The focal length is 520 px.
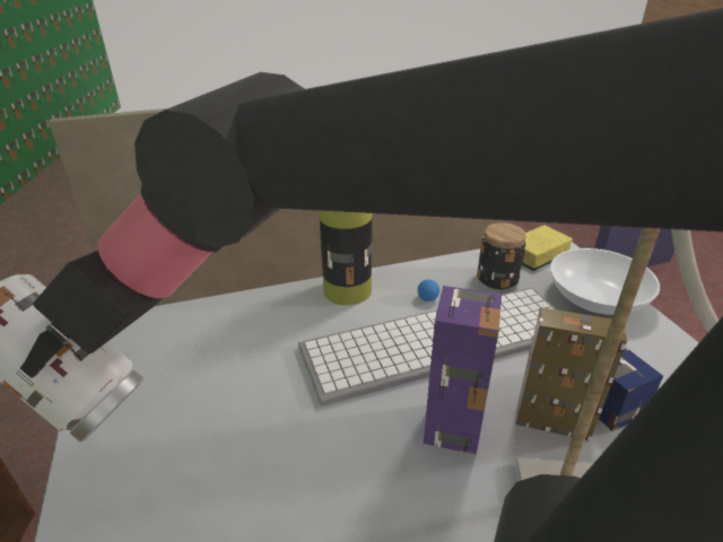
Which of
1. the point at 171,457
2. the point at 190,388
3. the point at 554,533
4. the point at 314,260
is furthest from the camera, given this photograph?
the point at 314,260

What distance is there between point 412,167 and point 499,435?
1.760 feet

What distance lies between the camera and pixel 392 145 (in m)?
0.255

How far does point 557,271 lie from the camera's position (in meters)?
0.954

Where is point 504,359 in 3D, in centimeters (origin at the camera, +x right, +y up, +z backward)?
(22.1, -13.7, -80.6)

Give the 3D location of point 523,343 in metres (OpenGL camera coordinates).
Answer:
(0.253, -0.114, -0.815)

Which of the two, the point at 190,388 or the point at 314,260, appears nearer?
the point at 190,388

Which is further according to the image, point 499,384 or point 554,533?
point 499,384

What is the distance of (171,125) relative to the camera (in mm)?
355

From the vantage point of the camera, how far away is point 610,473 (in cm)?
25.9

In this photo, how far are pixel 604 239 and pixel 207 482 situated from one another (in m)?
2.386

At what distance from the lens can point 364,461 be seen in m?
0.657

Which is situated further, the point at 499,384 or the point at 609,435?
the point at 499,384

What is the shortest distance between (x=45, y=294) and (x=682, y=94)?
415mm

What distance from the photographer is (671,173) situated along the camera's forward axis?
17.7 centimetres

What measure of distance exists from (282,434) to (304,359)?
131mm

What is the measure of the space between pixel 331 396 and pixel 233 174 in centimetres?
44.7

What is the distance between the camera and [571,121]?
0.194 metres

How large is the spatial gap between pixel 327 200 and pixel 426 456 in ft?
1.495

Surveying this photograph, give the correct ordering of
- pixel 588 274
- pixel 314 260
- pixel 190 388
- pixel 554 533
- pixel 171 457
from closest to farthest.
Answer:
pixel 554 533 → pixel 171 457 → pixel 190 388 → pixel 588 274 → pixel 314 260

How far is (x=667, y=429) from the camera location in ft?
0.738

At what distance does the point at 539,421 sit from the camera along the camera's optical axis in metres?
0.686

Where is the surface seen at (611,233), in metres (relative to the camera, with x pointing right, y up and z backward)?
(1.201, 0.182, -2.508)
